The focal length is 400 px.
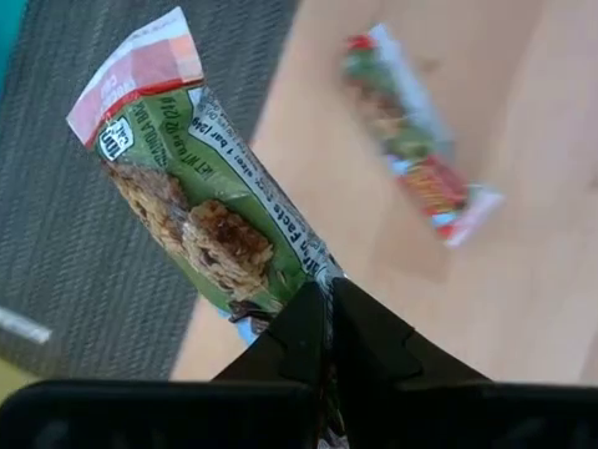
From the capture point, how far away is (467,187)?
0.274m

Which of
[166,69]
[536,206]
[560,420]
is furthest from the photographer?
[536,206]

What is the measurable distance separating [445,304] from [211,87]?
0.713 feet

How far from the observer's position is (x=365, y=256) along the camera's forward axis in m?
0.275

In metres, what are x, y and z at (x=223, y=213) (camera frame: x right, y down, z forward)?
(-0.020, -0.003, 0.103)

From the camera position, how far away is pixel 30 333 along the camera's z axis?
0.281 meters

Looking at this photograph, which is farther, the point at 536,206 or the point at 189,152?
the point at 536,206

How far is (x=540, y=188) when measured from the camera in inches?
10.73

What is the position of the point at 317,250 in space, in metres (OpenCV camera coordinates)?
(0.005, 0.007, 0.109)

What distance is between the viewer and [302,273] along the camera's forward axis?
0.105 meters

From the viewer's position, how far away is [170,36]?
99 millimetres

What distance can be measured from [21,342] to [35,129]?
15.8cm

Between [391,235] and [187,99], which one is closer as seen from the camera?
[187,99]

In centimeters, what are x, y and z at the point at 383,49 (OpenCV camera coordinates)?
(5.6, -11.8, 27.7)

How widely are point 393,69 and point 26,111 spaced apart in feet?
0.872

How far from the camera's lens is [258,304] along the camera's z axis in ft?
0.353

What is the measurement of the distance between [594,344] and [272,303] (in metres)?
0.263

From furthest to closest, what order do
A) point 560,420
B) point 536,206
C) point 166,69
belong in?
point 536,206
point 166,69
point 560,420

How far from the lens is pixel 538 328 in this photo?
271 millimetres

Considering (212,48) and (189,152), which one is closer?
(189,152)

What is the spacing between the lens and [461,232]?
274 mm

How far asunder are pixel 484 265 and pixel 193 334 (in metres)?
0.202
